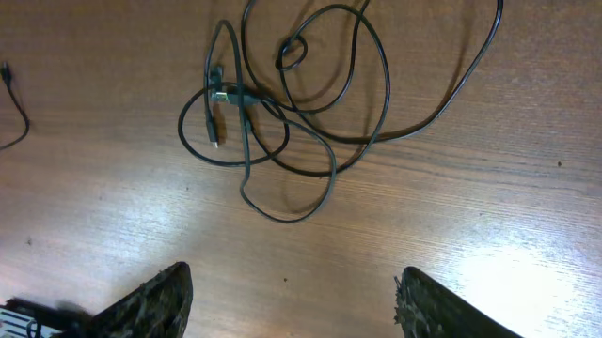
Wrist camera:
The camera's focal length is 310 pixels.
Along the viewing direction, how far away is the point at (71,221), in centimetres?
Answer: It's about 44.3 centimetres away.
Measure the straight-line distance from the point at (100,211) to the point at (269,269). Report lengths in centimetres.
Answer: Around 25.4 centimetres.
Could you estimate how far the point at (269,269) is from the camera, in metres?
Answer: About 0.369 metres from the camera.
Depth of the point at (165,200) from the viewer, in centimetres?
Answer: The point at (165,200) sits about 38.3 centimetres away.
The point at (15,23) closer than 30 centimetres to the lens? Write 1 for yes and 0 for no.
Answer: 0
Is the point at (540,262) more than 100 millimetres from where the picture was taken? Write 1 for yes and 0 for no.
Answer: 1
